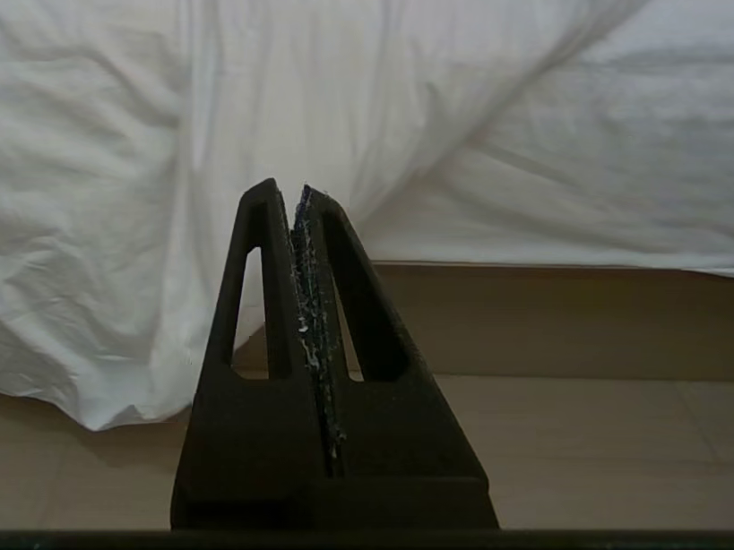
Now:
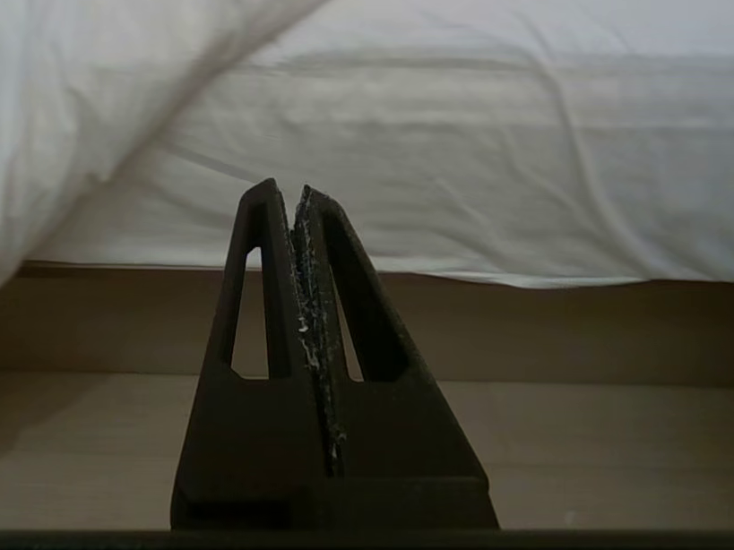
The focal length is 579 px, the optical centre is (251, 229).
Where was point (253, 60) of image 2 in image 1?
[583, 57]
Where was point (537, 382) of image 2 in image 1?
[723, 381]
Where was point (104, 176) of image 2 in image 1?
[423, 172]
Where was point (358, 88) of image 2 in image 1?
[685, 85]
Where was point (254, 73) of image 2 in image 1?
[583, 70]
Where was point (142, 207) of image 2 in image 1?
[425, 203]
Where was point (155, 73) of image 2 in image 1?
[507, 69]
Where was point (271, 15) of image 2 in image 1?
[615, 13]
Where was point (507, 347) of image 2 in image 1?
[703, 345]
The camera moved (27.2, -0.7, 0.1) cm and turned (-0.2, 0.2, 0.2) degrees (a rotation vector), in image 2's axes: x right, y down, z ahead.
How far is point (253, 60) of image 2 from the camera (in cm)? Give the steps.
Match in image 1: (583, 57)
Lens distortion: small
Corrected for the turn = (583, 57) rotated by (0.2, -0.2, -0.2) degrees = (580, 54)
Shift in x = 580 - 253 = 327 px
Pixels from centre = 580 - 251 = 329 px
Depth = (focal length * move right - pixels from centre * move ahead) / shift = (579 * 27.2 - 329 * 0.1) / 327 = (15748.8 - 32.9) / 327 = 15715.9 / 327 = 48.1 cm
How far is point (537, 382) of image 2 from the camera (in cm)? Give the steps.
Match in image 1: (723, 381)
Lens distortion: too large to triangulate
Estimated depth ≈ 83.3 cm
